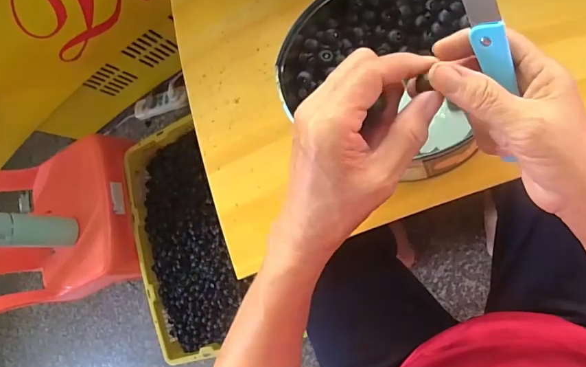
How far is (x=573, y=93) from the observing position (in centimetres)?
20.4

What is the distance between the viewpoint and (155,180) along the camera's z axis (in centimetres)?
91.3

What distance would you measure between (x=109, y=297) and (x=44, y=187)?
0.443 m

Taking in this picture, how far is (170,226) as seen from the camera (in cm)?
87.3

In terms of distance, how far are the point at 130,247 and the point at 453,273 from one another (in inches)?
27.37

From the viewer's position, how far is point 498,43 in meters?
0.217

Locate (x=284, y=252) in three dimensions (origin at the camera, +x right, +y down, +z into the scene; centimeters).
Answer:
(-0.6, 4.5, 27.5)

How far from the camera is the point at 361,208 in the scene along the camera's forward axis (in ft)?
0.812

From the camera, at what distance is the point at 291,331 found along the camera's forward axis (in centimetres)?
29.6

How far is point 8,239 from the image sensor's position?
0.695 meters

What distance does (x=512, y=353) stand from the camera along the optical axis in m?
0.307

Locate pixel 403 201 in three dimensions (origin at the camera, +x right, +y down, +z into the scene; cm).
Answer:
(10.0, 1.6, 37.9)

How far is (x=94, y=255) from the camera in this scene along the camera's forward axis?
0.821 m

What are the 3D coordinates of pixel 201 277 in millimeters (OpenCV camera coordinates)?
(-186, 178, 823)
